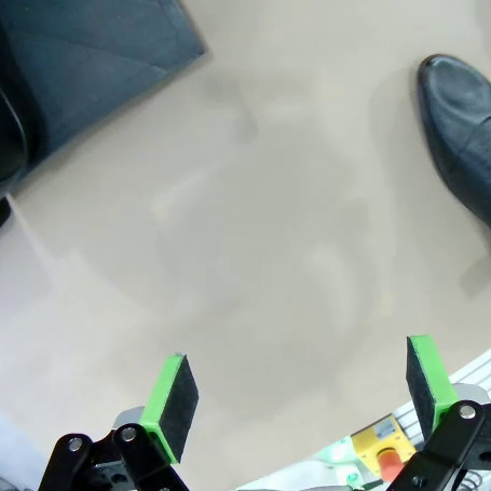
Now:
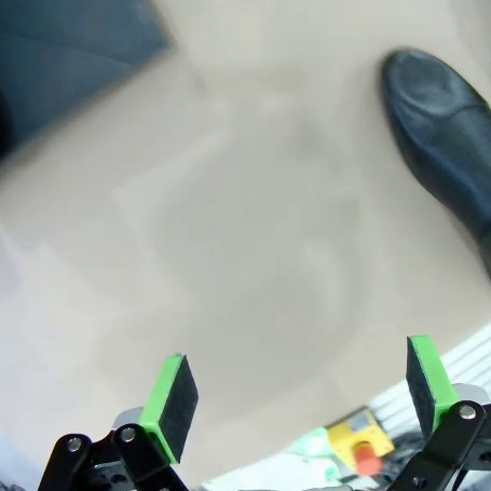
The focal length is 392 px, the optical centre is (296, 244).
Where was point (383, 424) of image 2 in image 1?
[407, 431]
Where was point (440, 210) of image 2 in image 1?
[469, 218]
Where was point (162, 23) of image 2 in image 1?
[196, 30]
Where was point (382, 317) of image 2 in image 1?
[411, 324]
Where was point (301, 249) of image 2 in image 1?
[334, 257]
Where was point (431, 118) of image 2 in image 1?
[464, 125]
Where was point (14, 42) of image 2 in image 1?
[48, 45]
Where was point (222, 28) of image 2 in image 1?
[257, 36]
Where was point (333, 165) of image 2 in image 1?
[367, 173]
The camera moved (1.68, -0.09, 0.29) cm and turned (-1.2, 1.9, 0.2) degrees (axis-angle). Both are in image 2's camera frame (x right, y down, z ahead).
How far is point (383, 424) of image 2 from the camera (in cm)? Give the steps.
In image 1: (407, 431)
Lens distortion: too large to triangulate
Depth ≈ 58.1 cm
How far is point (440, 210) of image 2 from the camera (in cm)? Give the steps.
In image 1: (469, 218)
Lens distortion: too large to triangulate
Depth ≈ 33.3 cm
